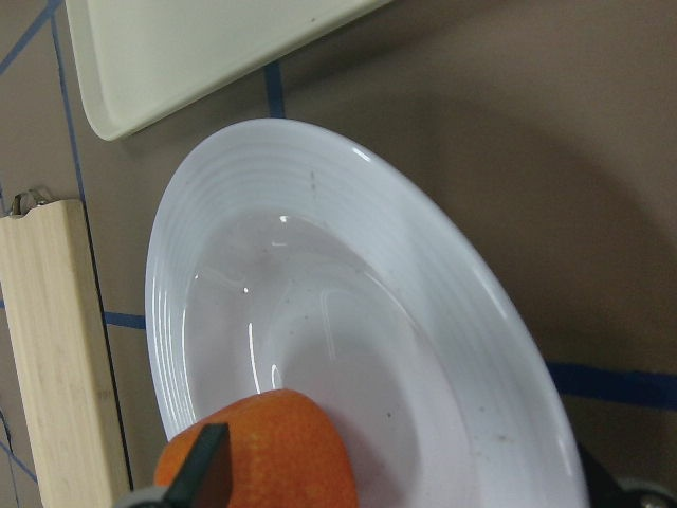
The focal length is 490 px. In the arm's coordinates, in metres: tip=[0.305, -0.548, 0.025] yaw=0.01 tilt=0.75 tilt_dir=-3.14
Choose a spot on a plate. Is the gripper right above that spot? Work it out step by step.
Plate: pixel (317, 212)
Spot straight below the gripper: (416, 409)
Offset right in the picture ≈ -0.016 m
Offset up in the picture ≈ 0.071 m
Picture right, in the arm's axes = (cos(yaw), sin(yaw)) = (cos(0.01), sin(0.01)) = (1.000, 0.010)
Picture up, in the arm's axes = (-sin(yaw), cos(yaw)) = (-0.010, 1.000)
Move = offset right × picture right + offset up × picture up = -0.016 × (1.000, 0.010) + 0.071 × (-0.010, 1.000) = (-0.017, 0.071) m
Goal = tip + move = (0.305, -0.548) + (-0.017, 0.071) = (0.288, -0.477) m
Distance to move = √((-0.017)² + 0.071²) = 0.073 m
Lined up (within 0.02 m)? 0.073 ≥ 0.02, so no
